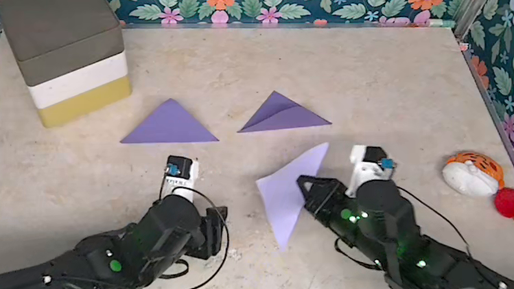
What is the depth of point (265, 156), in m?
1.018
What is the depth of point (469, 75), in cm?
114.1
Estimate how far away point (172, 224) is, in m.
0.609
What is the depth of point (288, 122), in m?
1.004
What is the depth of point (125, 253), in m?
0.640
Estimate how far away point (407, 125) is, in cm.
106.0
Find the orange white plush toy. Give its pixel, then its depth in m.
(470, 173), 0.907 m
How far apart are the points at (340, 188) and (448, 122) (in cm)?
45.4
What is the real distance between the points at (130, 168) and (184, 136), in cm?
12.8
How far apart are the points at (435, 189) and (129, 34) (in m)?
0.752
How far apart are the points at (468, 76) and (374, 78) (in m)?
0.216
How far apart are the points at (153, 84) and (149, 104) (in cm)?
5.8
